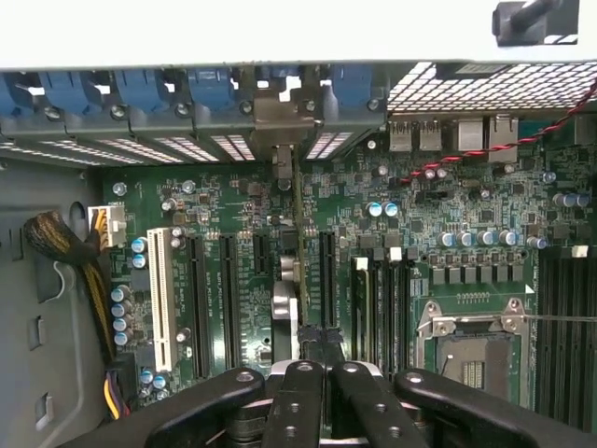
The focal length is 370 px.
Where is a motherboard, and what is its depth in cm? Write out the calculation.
Location: (423, 268)
Endpoints: (112, 274), (588, 279)
Size in the image = √((588 - 112)² + (279 - 274)²) = 476 px
Physical size ≈ 30.6 cm
Depth = focal length × physical size / size in the image = 370 × 30.6 / 476 = 23.8 cm
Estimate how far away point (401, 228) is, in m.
0.233
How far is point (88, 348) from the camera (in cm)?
21.2
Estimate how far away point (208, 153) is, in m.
0.179
